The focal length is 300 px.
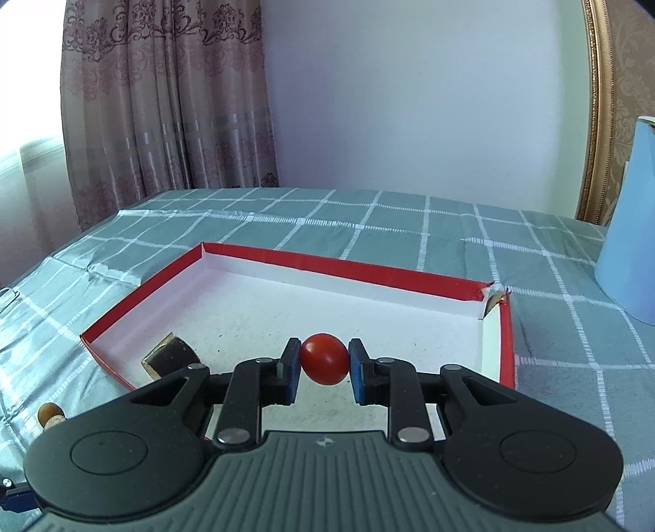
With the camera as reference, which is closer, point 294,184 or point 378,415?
point 378,415

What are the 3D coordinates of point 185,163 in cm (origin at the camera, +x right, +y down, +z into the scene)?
(-49.6, -39.0, 96.7)

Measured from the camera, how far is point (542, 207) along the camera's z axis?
78.3cm

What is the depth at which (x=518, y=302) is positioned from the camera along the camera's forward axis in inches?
10.45

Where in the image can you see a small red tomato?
(324, 363)

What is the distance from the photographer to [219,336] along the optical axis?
25.2cm

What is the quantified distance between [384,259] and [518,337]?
177 millimetres

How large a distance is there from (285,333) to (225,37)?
1233 millimetres

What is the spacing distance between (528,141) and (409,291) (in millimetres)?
825

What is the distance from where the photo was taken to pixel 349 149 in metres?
1.097

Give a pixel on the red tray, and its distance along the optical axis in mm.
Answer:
(340, 268), 285 mm

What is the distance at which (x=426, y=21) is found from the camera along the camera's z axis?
0.692 m

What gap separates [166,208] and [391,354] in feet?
1.877

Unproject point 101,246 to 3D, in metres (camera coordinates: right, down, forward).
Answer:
(-0.398, -0.046, 0.442)

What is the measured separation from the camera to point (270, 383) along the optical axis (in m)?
0.086

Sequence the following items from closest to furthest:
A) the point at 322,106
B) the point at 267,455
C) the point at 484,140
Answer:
the point at 267,455
the point at 484,140
the point at 322,106

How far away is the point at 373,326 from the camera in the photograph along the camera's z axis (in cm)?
25.2

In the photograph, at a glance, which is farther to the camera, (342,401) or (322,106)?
(322,106)

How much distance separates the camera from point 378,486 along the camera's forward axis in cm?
4.4
